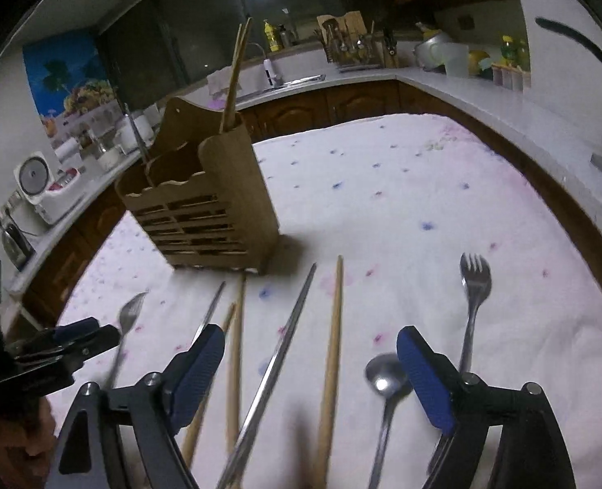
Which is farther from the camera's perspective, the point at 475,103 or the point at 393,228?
the point at 475,103

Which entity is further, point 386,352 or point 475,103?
point 475,103

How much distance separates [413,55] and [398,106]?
605mm

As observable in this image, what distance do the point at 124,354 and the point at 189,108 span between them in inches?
10.66

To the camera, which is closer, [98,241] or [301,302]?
[301,302]

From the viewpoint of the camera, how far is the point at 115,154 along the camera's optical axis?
3.970ft

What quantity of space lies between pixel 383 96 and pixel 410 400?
125.0 cm

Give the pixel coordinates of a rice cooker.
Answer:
(38, 184)

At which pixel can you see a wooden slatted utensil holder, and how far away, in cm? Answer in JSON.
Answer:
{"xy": [206, 211], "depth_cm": 21.1}

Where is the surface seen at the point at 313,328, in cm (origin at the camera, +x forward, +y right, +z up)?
(18.9, 0.9, -6.5)

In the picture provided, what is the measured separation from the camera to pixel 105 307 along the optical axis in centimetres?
28.1

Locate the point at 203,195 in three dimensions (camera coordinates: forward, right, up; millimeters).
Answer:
(194, -80, 41)

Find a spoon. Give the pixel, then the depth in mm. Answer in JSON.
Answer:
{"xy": [382, 382], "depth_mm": 141}

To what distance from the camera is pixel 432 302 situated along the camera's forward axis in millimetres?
174

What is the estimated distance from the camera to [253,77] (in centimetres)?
145.2

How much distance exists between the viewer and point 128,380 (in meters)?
0.185

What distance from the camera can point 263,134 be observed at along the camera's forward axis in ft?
4.010

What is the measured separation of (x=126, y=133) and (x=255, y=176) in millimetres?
1765

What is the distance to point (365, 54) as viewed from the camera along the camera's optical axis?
3.781 feet

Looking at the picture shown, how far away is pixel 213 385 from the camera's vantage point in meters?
0.169

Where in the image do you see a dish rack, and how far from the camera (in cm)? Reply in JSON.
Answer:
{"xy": [356, 48], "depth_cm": 112.6}
